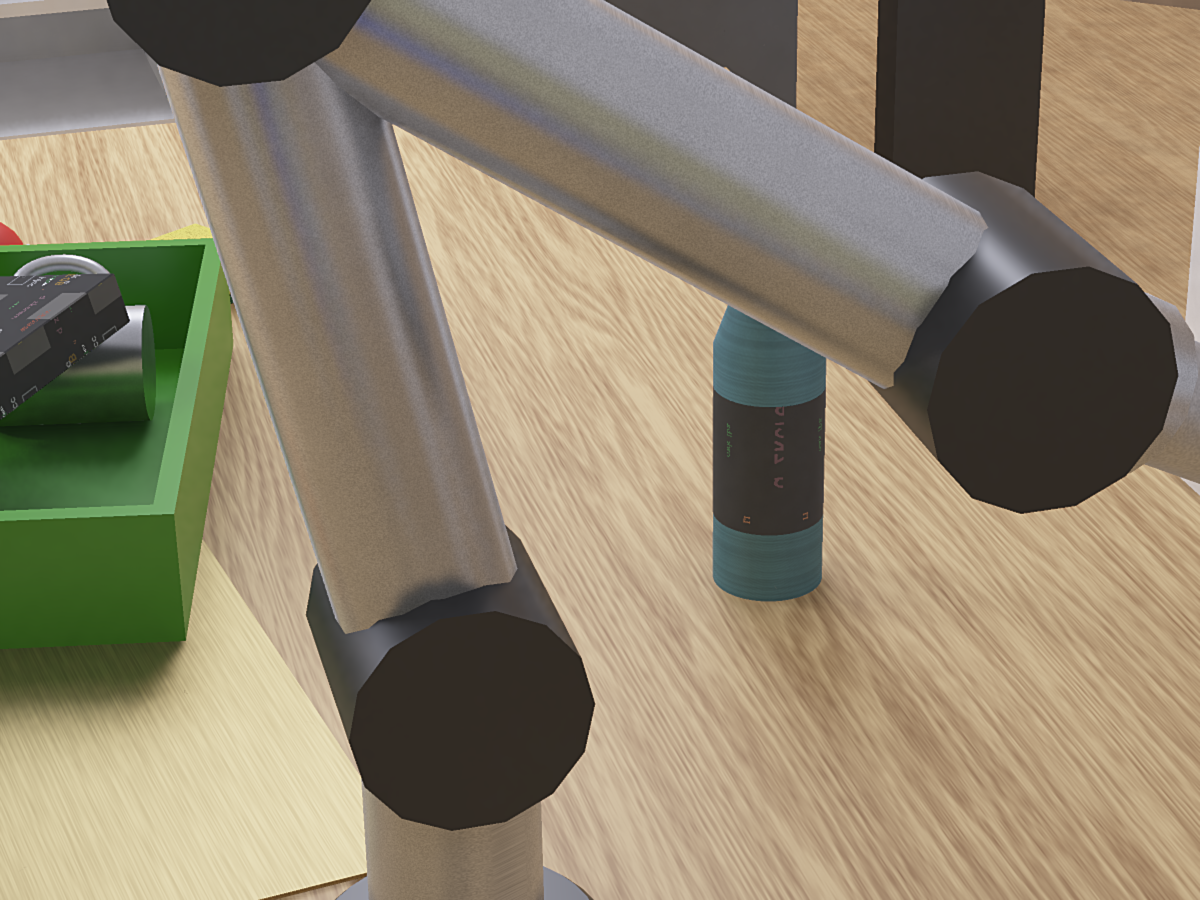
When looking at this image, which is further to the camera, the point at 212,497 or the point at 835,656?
the point at 212,497

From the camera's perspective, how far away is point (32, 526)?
1392mm

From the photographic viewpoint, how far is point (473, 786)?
1041 millimetres

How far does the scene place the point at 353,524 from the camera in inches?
39.60

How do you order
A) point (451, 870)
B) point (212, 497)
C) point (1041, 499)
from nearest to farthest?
point (1041, 499)
point (451, 870)
point (212, 497)

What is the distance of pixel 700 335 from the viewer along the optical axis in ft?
5.879

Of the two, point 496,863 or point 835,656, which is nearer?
point 496,863

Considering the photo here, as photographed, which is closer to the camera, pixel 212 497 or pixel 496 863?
pixel 496 863

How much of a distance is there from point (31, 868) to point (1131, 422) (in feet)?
1.832

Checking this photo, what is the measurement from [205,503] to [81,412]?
132mm

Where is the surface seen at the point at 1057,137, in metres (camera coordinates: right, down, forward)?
(0.686, -0.469, 4.062)

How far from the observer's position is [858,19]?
4.639 m

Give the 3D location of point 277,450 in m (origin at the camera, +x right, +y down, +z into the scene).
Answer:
(-0.196, 0.000, 1.641)

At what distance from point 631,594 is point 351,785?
0.771 ft

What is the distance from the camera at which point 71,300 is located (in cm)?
153.5

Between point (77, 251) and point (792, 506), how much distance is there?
0.556m

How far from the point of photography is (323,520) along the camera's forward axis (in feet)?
3.324

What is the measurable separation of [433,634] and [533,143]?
0.194 metres

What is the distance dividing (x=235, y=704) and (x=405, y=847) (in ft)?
1.021

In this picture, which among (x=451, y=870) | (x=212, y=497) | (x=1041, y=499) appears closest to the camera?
(x=1041, y=499)

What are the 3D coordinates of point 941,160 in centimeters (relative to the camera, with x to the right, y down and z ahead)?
(43.8, -37.2, 347.5)

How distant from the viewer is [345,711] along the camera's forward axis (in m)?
1.027

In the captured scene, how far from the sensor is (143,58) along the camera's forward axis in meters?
3.037
